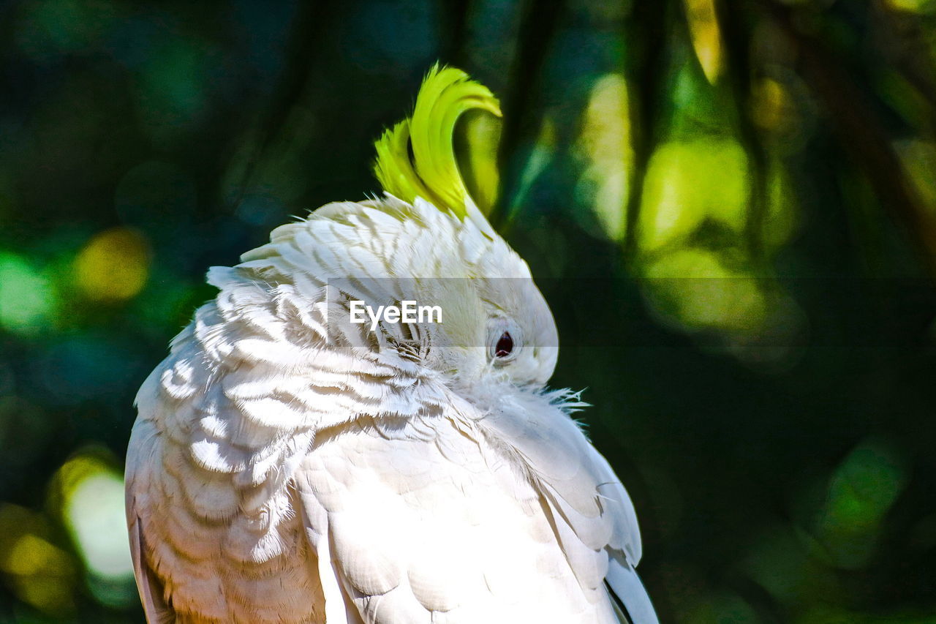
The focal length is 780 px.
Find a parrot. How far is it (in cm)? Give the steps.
Location: (376, 423)
Opposite edges: (327, 622), (466, 75)
Size in the image = √((466 − 327)² + (622 − 75)²) = 564 px
True size ≈ 24.0 cm
Distance = focal length × true size ÷ size in the image = 780 × 24.0 ÷ 564 = 33.2 cm
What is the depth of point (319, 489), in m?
0.31
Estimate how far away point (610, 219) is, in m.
0.45
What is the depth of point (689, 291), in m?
0.45
